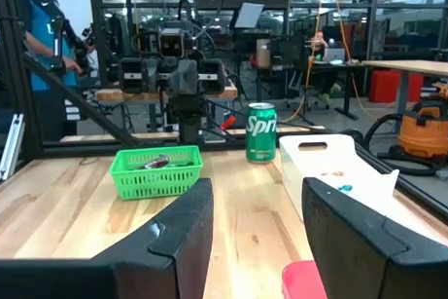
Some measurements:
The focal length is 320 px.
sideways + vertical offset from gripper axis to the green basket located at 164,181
Left by 12.7 cm and down by 19.3 cm
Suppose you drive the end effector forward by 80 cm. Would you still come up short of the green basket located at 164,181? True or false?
False
